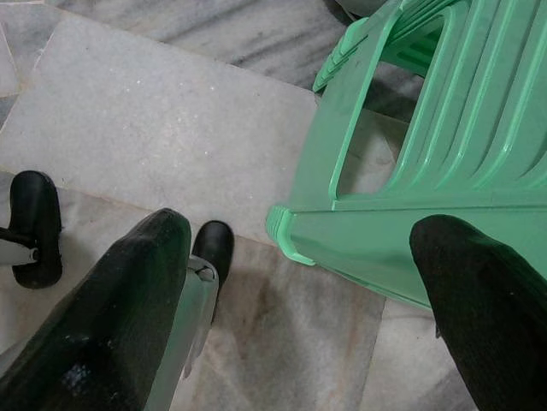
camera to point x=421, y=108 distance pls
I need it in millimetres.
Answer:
I'd estimate 332 millimetres.
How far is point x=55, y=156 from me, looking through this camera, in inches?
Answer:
Estimated at 25 inches.
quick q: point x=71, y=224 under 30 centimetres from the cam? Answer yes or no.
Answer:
No
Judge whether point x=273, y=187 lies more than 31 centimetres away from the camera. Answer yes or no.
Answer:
Yes
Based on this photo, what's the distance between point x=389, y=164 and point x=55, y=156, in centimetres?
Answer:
Close to 62 centimetres.
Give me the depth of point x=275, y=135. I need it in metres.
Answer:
That's 0.66 metres.
